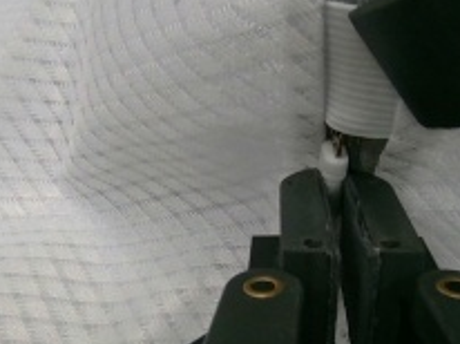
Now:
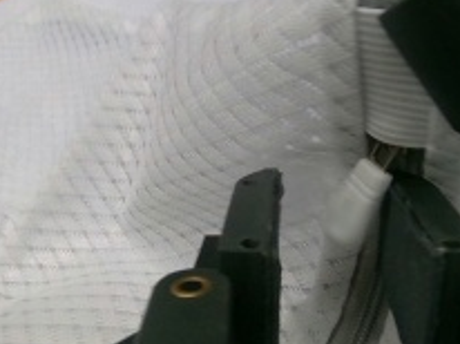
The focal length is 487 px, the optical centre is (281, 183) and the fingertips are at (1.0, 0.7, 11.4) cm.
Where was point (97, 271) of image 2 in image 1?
[12, 242]
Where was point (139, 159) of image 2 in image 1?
[61, 119]
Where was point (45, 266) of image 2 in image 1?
out of view
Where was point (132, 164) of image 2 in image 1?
[52, 123]
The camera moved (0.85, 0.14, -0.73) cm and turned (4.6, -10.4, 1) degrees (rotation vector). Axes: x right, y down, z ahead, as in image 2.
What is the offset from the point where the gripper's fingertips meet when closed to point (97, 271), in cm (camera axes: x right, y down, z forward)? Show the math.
Match in image 1: (12, 242)
Lens distortion: small
Corrected for the turn = (12, 242) rotated by (-4.6, 10.4, -1) degrees = (117, 280)
Shift in x = 117 − 97 = 20 px
Pixels from centre = 117 − 281 = -164 px
Depth = (focal length × move right − pixels from centre × move ahead) ÷ shift = (487 × 0.85 − (-164) × (-0.73)) ÷ 20 = (413.95 − 119.72) ÷ 20 = 294.23 ÷ 20 = 14.7 cm
Right of the camera = (x − centre x) × depth ÷ focal length = (97 − 281) × 14.7 ÷ 487 = -5.6 cm
Down from the camera = (y − centre y) × depth ÷ focal length = (271 − 183) × 14.7 ÷ 487 = 2.7 cm
From the fingertips = (right, down, depth) − fingertips = (-5.6, 2.7, 14.7) − (1.0, 0.7, 11.4) = (-6.6, 2.0, 3.3) cm
Between the fingers? no
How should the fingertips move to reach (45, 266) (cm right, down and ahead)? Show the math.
Match in image 1: out of view, so can't triangulate
Estimated depth ≈ 16.1 cm
Right of the camera = (x − centre x) × depth ÷ focal length = (45 − 281) × 16.1 ÷ 487 = -7.8 cm
Down from the camera = (y − centre y) × depth ÷ focal length = (266 − 183) × 16.1 ÷ 487 = 2.7 cm
From the fingertips = (right, down, depth) − fingertips = (-7.8, 2.7, 16.1) − (1.0, 0.7, 11.4) = (-8.8, 2.0, 4.7) cm
Between the fingers? no
